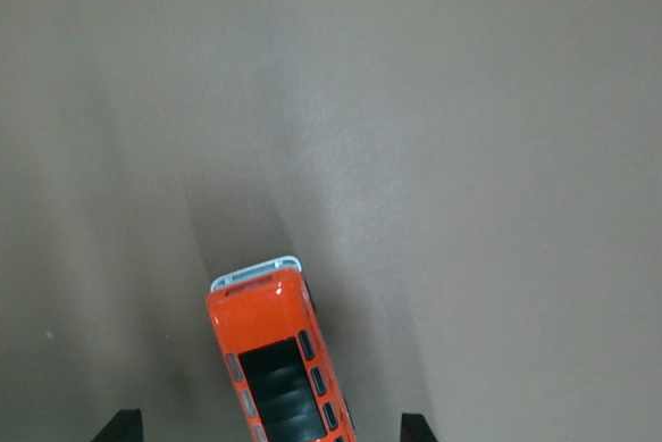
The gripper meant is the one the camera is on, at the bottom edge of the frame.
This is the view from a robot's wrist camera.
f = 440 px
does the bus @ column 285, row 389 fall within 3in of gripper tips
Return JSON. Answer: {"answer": true}
